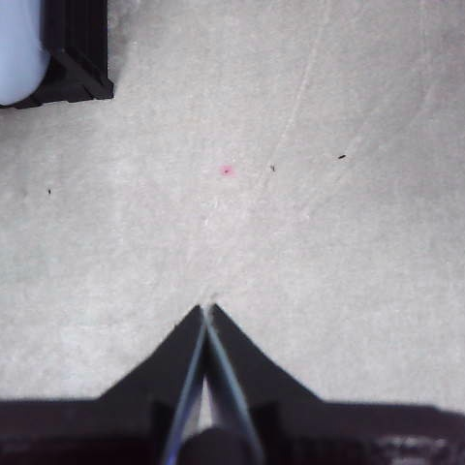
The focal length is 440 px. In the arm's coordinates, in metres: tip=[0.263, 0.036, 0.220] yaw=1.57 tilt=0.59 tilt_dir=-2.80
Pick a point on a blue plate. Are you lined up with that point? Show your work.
Blue plate: pixel (2, 49)
Spot straight below the gripper: (265, 314)
Gap right in the image ~ -0.146 m
Gap up in the image ~ 0.156 m
Image right, in the arm's axes = (cos(yaw), sin(yaw)) = (cos(1.57), sin(1.57)) = (0.001, 1.000)
Image up, in the arm's axes = (-sin(yaw), cos(yaw)) = (-1.000, 0.001)
Move = gap right * image right + gap up * image up = -0.146 * (0.001, 1.000) + 0.156 * (-1.000, 0.001) = (-0.156, -0.146) m
Goal = tip + move = (0.263, 0.036) + (-0.156, -0.146) = (0.107, -0.110) m
Distance to move = sqrt((-0.156)**2 + (-0.146)**2) = 0.214 m
Lined up (within 0.02 m)? 0.214 >= 0.02, so no
